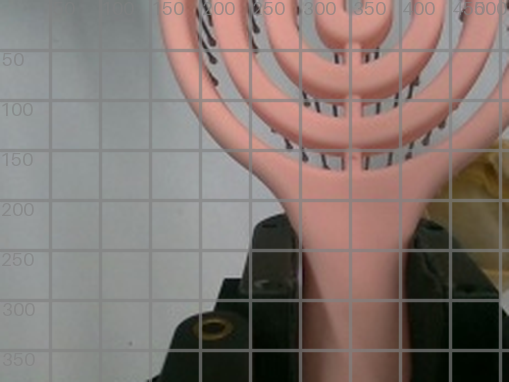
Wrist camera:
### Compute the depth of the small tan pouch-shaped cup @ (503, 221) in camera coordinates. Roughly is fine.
Estimated at 0.23 m.

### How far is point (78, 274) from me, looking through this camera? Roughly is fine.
Its depth is about 0.25 m.

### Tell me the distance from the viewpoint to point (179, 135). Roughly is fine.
I'd say 0.29 m.

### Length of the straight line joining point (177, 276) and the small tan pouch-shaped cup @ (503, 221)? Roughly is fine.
Roughly 0.17 m in a straight line.

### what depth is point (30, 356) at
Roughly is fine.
Its depth is about 0.24 m.

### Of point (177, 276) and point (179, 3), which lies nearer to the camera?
That would be point (179, 3).

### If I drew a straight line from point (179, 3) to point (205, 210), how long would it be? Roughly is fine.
approx 0.18 m

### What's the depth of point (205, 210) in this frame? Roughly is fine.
It's roughly 0.27 m from the lens.

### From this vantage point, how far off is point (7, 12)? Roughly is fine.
It's about 0.31 m away.

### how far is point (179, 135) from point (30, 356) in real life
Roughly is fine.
I'd say 0.14 m.

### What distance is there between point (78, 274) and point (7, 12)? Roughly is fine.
Close to 0.17 m.

